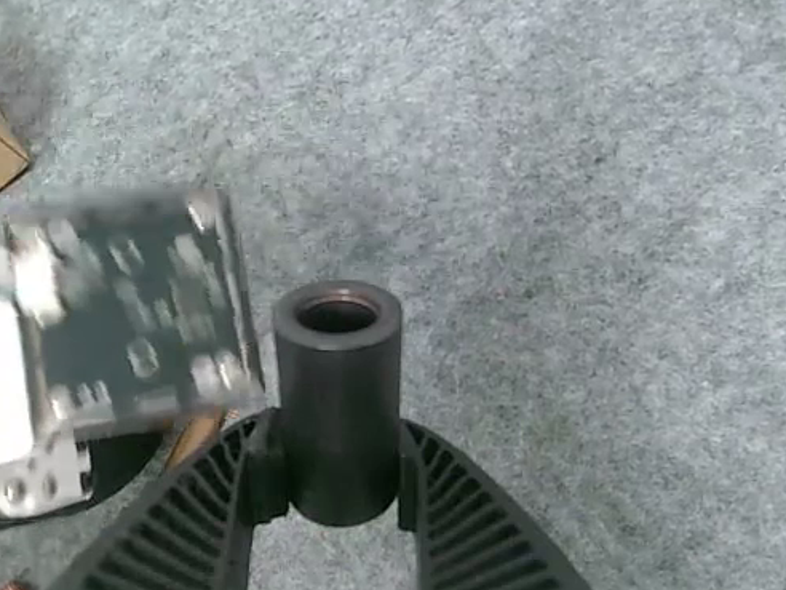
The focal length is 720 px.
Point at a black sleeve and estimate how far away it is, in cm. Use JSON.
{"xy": [337, 389], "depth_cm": 11.0}
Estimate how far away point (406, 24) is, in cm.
29.0
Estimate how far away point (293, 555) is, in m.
0.222
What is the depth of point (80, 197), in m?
0.295
